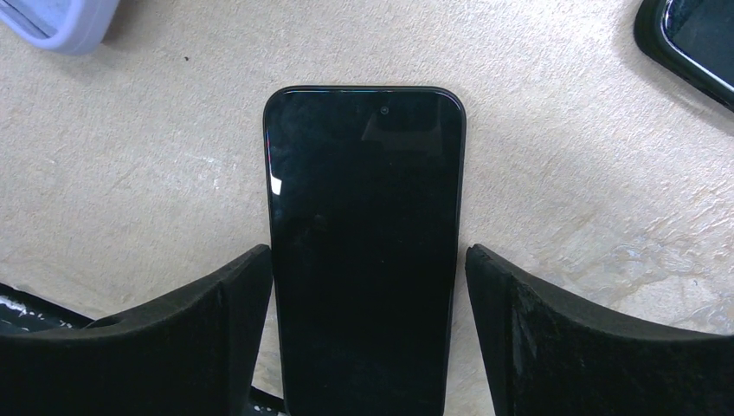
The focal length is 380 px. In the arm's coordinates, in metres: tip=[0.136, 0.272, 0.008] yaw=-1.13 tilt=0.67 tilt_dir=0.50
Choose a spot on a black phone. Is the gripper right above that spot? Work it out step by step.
Black phone: pixel (365, 142)
Spot straight below the gripper: (370, 252)
Gap right in the image ≈ -0.001 m
Gap up in the image ≈ 0.043 m
Image right, in the arm's axes = (cos(yaw), sin(yaw)) = (cos(-1.13), sin(-1.13)) = (0.427, -0.904)
Image up, in the arm's axes = (-sin(yaw), cos(yaw)) = (0.904, 0.427)
Move = gap right × image right + gap up × image up = -0.001 × (0.427, -0.904) + 0.043 × (0.904, 0.427) = (0.038, 0.019) m
New position = tip + move = (0.136, 0.272) + (0.038, 0.019) = (0.174, 0.291) m
Distance to move = √(0.038² + 0.019²) = 0.042 m
Lined up (within 0.02 m)? 0.042 ≥ 0.02, so no
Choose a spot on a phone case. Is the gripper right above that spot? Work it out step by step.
Phone case: pixel (651, 39)
Spot straight below the gripper: (370, 252)
Gap right in the image ≈ 0.093 m
Gap up in the image ≈ 0.078 m
Image right, in the arm's axes = (cos(yaw), sin(yaw)) = (cos(-1.13), sin(-1.13)) = (0.427, -0.904)
Image up, in the arm's axes = (-sin(yaw), cos(yaw)) = (0.904, 0.427)
Move = gap right × image right + gap up × image up = 0.093 × (0.427, -0.904) + 0.078 × (0.904, 0.427) = (0.110, -0.051) m
New position = tip + move = (0.136, 0.272) + (0.110, -0.051) = (0.246, 0.221) m
Distance to move = √(0.110² + (-0.051)²) = 0.121 m
Lined up (within 0.02 m)? 0.121 ≥ 0.02, so no
